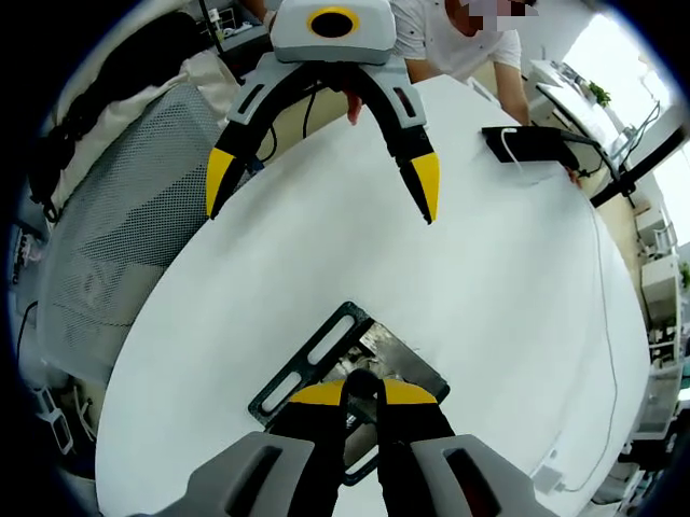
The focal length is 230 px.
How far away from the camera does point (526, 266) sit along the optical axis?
235 millimetres

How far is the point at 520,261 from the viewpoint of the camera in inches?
9.29

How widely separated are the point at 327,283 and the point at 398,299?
7.0 centimetres

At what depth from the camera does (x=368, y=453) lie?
171mm

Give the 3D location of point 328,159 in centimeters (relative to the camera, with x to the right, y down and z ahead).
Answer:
(-3.5, -13.7, 25.1)

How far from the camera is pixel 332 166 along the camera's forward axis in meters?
0.249

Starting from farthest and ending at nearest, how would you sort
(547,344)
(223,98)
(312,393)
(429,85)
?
1. (429,85)
2. (547,344)
3. (223,98)
4. (312,393)

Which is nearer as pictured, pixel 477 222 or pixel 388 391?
pixel 388 391

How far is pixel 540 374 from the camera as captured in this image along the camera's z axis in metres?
0.202

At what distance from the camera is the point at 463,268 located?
0.228 meters

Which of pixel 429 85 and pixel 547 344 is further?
pixel 429 85

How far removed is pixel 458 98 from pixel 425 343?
445 mm

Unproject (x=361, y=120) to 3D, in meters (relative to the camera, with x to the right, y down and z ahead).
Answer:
(0.006, -0.219, 0.274)

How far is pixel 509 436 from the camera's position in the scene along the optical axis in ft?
0.592

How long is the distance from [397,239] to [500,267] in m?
0.131

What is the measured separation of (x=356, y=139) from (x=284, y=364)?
0.278 m

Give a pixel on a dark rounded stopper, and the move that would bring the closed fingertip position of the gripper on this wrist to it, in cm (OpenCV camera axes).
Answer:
(361,382), offset (-0.1, 0.1, -0.7)

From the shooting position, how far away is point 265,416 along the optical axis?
17.3cm
